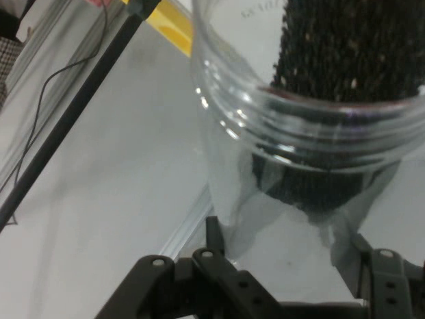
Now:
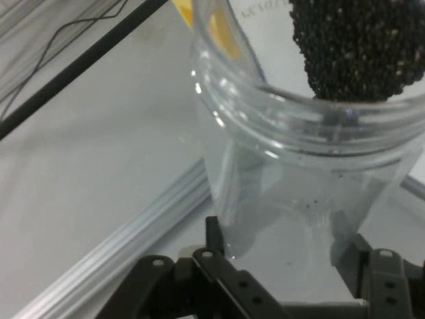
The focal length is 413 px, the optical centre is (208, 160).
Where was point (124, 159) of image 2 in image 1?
[145, 188]
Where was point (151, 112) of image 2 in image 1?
[159, 136]
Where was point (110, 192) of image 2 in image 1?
[139, 224]
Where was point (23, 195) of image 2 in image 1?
[60, 248]
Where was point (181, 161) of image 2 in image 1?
[198, 177]
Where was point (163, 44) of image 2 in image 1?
[154, 67]
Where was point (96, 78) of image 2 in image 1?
[100, 116]
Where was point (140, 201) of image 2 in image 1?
[170, 227]
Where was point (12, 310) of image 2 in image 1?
out of view
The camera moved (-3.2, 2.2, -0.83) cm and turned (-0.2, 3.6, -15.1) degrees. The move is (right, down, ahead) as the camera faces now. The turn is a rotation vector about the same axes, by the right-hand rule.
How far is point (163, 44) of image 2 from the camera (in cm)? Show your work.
Match in image 1: (154, 67)
Lens distortion: small
With the camera's turn undone = (154, 67) rotated by (0.2, -3.6, 15.1) degrees = (154, 50)
Shift in x = 154 - 163 = -9 px, too small to triangulate
Depth ~ 152.6 cm
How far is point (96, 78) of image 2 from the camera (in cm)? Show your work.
Match in image 1: (100, 116)
Lens distortion: small
With the camera's turn undone = (100, 116) rotated by (0.2, -3.6, 15.1) degrees = (88, 83)
Shift in x = 88 - 96 = -8 px, too small to triangulate
Depth ~ 157.3 cm
